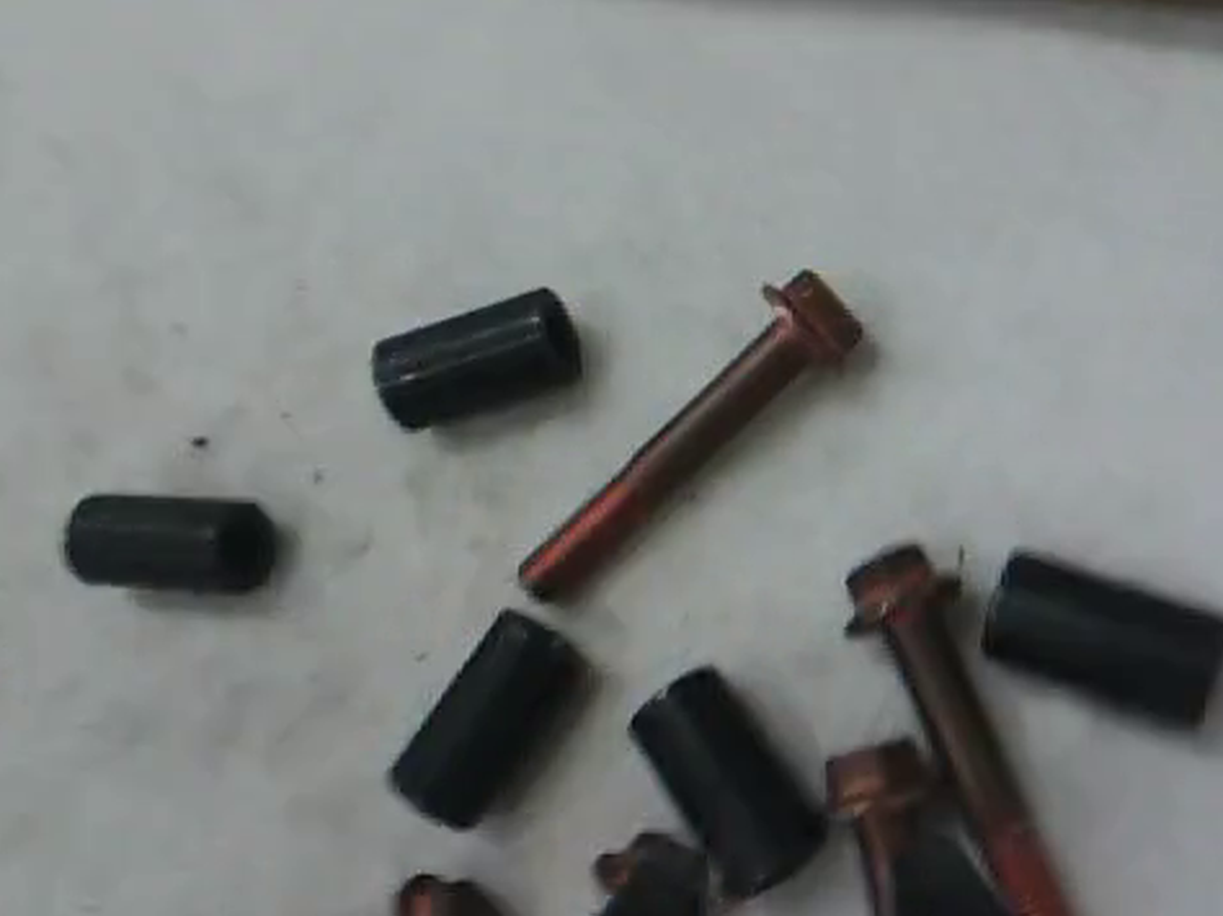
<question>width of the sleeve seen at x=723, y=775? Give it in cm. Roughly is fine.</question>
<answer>About 2 cm.</answer>
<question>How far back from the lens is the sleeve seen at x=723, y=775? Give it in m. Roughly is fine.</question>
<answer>0.20 m from the camera.</answer>
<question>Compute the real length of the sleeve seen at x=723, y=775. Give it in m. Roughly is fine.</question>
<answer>Best guess, 0.04 m.</answer>
